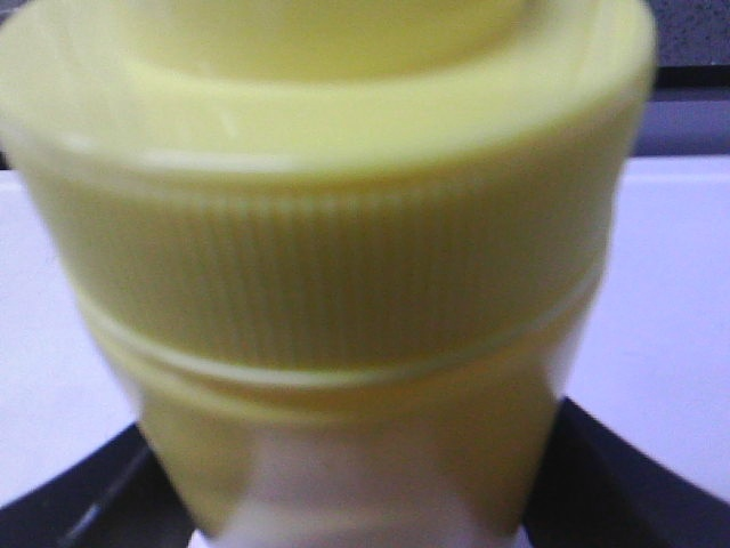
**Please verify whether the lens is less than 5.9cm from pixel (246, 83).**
No

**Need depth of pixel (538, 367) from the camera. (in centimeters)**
12.7cm

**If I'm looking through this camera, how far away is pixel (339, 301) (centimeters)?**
7.9cm

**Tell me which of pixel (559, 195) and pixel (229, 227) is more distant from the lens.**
Pixel (559, 195)

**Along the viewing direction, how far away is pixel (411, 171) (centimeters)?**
11.7cm

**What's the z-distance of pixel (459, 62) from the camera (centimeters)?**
24.3cm

